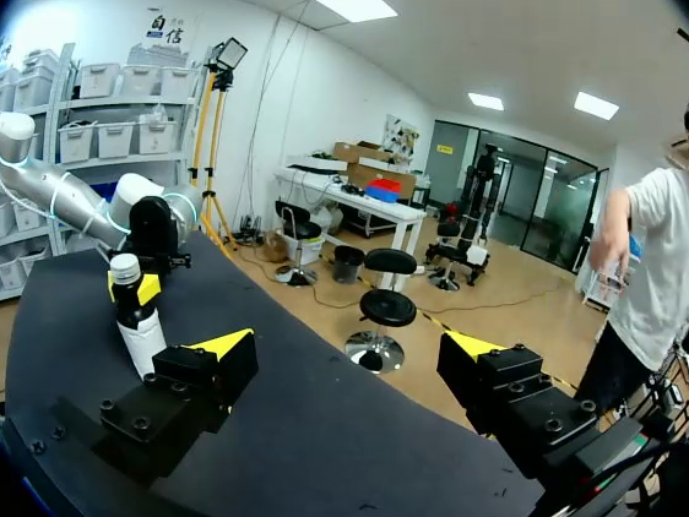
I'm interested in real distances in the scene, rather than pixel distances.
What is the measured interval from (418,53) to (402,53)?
21.9cm

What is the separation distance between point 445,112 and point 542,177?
228.2 cm

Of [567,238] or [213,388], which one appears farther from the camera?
[567,238]

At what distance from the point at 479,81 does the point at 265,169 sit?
2911 mm

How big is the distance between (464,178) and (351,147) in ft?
9.029

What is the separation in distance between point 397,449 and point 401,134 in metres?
4.367

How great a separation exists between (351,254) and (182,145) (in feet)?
5.516

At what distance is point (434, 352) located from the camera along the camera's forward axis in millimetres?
1530

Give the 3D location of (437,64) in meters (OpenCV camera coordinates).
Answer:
(1.133, -2.398, 2.377)

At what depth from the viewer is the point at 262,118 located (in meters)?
2.213

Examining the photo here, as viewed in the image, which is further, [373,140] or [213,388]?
[373,140]

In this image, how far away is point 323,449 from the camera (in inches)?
10.68

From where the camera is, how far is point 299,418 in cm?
31.2

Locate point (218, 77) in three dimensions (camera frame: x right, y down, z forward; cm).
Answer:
(-94.3, -131.9, 139.3)

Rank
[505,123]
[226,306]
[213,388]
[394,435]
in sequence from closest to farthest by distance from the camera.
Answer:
[213,388]
[394,435]
[226,306]
[505,123]

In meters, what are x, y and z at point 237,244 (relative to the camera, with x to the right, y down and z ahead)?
(-1.113, -0.140, 2.519)

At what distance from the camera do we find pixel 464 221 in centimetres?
263.9

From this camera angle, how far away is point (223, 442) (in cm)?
24.6

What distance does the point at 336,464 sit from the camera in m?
0.251

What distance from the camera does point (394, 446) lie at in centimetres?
28.3

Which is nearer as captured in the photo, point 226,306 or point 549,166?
point 226,306

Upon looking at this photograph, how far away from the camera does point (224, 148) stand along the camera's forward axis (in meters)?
2.083

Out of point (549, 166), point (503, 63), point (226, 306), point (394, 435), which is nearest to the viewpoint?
point (394, 435)
